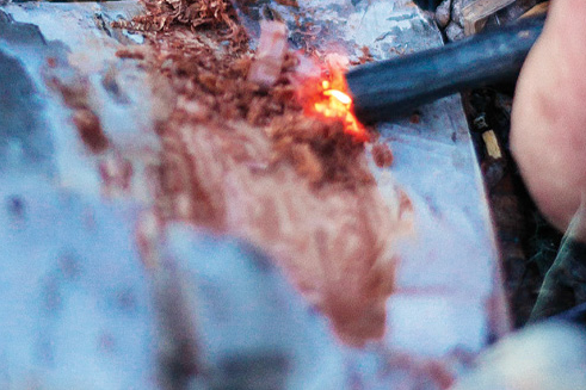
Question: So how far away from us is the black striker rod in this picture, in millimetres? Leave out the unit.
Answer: 158

